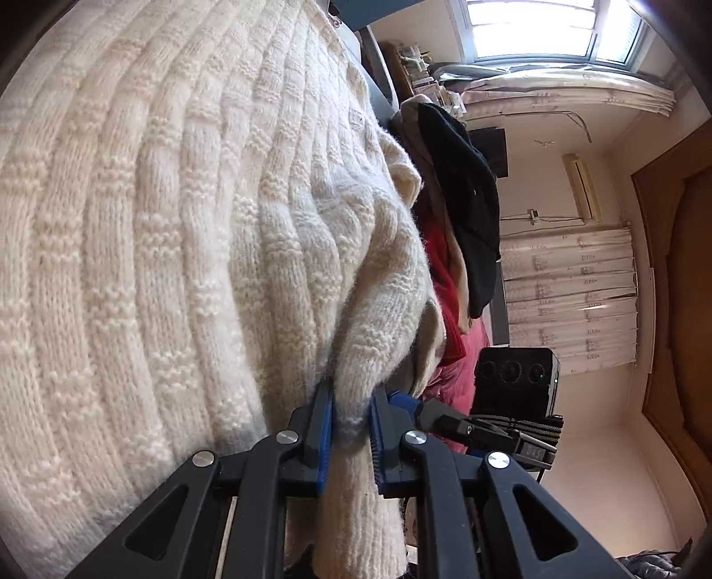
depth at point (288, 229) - 11.5 cm.
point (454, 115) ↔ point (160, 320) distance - 173.3 cm.
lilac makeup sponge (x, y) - No lilac makeup sponge visible.
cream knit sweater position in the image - (178, 250)
